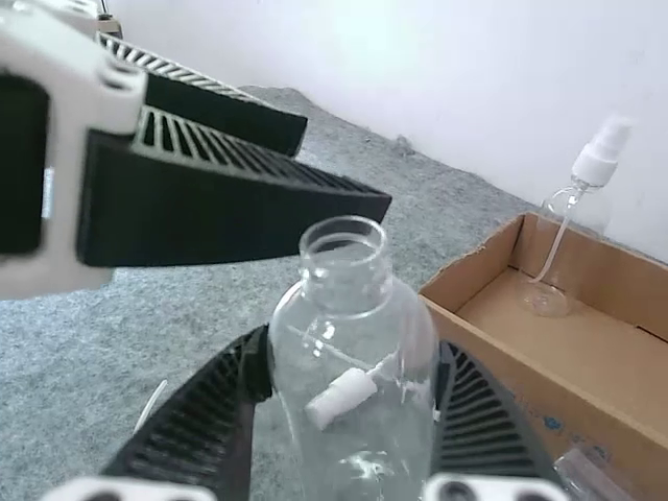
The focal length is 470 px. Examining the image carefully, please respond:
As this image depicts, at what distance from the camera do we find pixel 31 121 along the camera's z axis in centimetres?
6.8

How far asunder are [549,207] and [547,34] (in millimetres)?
187

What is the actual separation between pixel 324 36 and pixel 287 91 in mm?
107

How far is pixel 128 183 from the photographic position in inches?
2.99

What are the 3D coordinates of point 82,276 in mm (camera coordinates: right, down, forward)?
(-45, 4, 82)

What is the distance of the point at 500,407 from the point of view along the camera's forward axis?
0.309 feet

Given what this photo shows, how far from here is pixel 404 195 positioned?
465 millimetres

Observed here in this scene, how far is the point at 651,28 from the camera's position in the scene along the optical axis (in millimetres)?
360

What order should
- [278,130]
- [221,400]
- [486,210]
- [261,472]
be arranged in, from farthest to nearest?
1. [486,210]
2. [261,472]
3. [278,130]
4. [221,400]

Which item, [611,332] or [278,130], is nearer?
[278,130]

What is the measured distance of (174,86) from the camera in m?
0.121

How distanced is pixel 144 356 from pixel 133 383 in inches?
0.72

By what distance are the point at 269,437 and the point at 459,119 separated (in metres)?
0.398

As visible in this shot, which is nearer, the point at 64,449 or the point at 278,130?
the point at 278,130

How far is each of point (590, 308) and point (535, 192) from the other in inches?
6.23

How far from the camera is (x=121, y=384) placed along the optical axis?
0.260 metres

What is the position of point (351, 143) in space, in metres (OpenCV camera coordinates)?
(0.009, -0.126, 0.547)

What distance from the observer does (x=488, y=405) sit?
9.5 centimetres

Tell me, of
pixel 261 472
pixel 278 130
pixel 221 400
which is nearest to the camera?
pixel 221 400

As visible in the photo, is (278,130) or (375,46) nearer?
(278,130)

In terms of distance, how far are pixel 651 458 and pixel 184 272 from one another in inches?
11.53

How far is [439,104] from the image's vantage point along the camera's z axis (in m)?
0.527

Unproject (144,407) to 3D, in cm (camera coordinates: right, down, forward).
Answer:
(-10.6, 8.3, 25.0)
